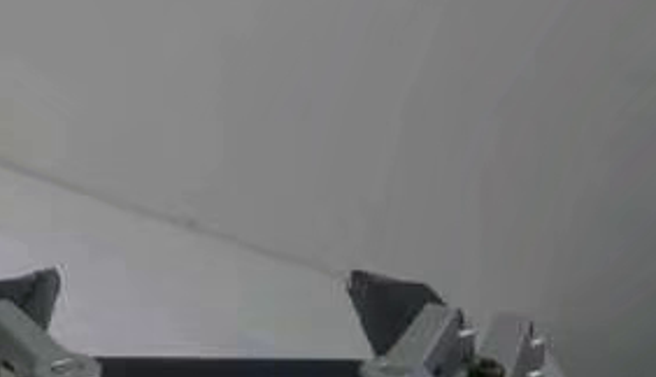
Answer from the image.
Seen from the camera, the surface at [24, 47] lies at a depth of 20 inches.
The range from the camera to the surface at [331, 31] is 19 inches.
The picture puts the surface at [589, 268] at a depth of 21 inches.
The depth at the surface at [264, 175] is 20 inches.
